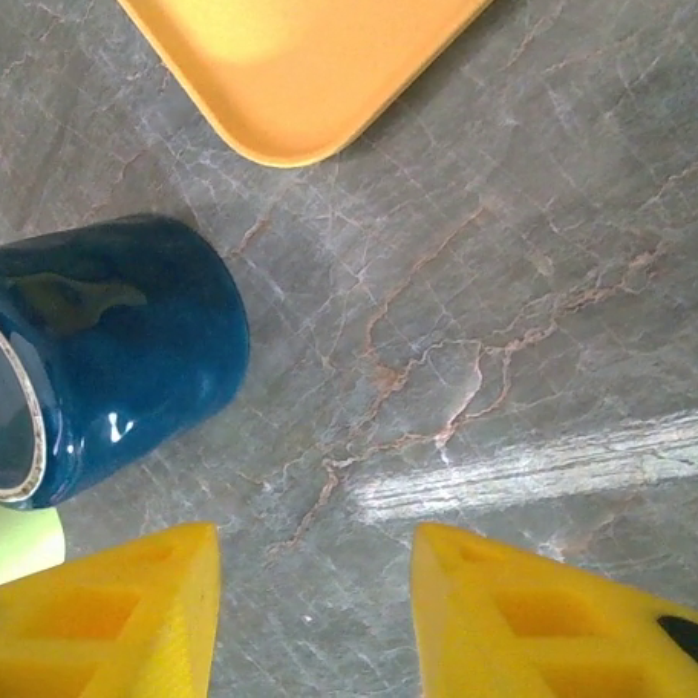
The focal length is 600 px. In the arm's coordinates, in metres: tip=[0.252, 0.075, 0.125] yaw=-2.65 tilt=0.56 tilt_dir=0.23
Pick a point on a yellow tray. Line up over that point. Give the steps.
Yellow tray: at (290, 54)
Spot straight below the gripper: (501, 345)
Gap right in the picture: about -0.072 m
Gap up in the picture: about 0.086 m
Picture right, in the arm's axes = (cos(yaw), sin(yaw)) = (cos(-2.65), sin(-2.65)) = (-0.882, -0.472)
Picture up, in the arm's axes = (-sin(yaw), cos(yaw)) = (0.472, -0.882)
Move = gap right * picture right + gap up * picture up = -0.072 * (-0.882, -0.472) + 0.086 * (0.472, -0.882) = (0.104, -0.042) m
Target = tip + move = (0.252, 0.075) + (0.104, -0.042) = (0.356, 0.033) m
Length of the move = sqrt(0.104^2 + (-0.042)^2) = 0.112 m
Lined up before the move (within 0.02 m)? 0.112 >= 0.02, so no
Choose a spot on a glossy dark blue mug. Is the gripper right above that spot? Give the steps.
Glossy dark blue mug: at (61, 352)
Spot straight below the gripper: (501, 345)
Gap right in the picture: about -0.102 m
Gap up in the picture: about 0.004 m
Picture right, in the arm's axes = (cos(yaw), sin(yaw)) = (cos(-2.65), sin(-2.65)) = (-0.882, -0.472)
Picture up, in the arm's axes = (-sin(yaw), cos(yaw)) = (0.472, -0.882)
Move = gap right * picture right + gap up * picture up = -0.102 * (-0.882, -0.472) + 0.004 * (0.472, -0.882) = (0.092, 0.045) m
Target = tip + move = (0.252, 0.075) + (0.092, 0.045) = (0.344, 0.120) m
Length of the move = sqrt(0.092^2 + 0.045^2) = 0.102 m
Lined up (within 0.02 m)? 0.102 >= 0.02, so no
